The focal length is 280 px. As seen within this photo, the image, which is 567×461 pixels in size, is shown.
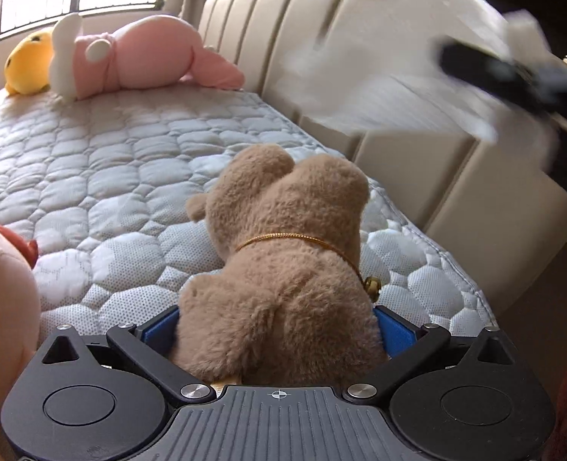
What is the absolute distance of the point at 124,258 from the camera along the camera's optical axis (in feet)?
0.744

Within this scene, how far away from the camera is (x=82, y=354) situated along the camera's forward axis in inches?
2.47

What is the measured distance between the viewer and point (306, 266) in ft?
0.384

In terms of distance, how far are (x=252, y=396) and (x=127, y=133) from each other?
1.568 ft

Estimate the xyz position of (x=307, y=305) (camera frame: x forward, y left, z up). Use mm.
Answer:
(102, -9, -27)

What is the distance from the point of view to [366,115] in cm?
45.8

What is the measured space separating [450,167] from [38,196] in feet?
1.850

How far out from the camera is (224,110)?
0.546m

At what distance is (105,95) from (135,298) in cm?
60.8

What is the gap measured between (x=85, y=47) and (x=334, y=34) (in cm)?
54.7

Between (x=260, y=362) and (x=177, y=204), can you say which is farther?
(x=177, y=204)

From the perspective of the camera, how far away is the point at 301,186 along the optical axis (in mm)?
166

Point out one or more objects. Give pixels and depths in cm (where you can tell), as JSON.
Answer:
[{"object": "padded headboard", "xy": [411, 164], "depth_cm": 40.7}, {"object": "quilted mattress", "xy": [100, 179], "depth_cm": 30.5}, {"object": "brown teddy bear", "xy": [282, 263]}]

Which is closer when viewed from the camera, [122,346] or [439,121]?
[122,346]

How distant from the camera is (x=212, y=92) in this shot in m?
0.639

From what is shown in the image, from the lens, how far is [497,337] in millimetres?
70

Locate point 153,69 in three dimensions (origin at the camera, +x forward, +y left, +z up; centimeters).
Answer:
(55.0, 30.9, 39.0)

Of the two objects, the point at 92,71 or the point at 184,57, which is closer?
the point at 92,71
